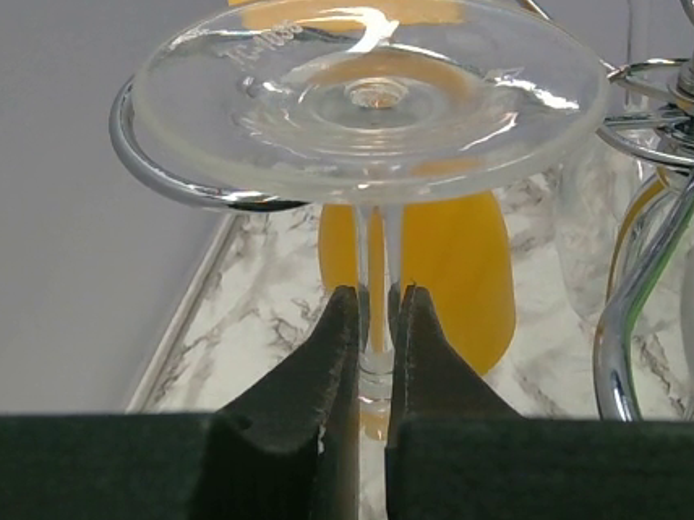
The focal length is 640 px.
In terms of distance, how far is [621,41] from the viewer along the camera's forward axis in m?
0.69

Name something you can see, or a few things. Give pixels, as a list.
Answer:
- clear wine glass (370, 93)

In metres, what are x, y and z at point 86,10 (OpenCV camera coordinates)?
(-0.179, -0.173, 0.447)

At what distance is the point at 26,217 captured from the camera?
0.40 m

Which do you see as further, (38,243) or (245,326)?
(245,326)

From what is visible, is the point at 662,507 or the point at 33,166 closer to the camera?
the point at 662,507

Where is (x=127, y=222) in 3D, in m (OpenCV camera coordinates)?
(-0.171, -0.030, 0.517)

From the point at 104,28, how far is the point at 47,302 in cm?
20.0

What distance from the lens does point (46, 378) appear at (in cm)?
42.9

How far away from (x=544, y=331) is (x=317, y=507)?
1.575 ft

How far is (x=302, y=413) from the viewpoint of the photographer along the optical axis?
0.08m

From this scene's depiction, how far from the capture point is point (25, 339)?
407 millimetres

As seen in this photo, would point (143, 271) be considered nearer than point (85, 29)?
No

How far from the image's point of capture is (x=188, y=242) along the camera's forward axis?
62.5 centimetres

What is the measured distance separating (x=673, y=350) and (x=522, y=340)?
118 mm

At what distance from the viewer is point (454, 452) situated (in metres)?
0.03

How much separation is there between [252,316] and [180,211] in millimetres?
124

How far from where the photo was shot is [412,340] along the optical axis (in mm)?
109
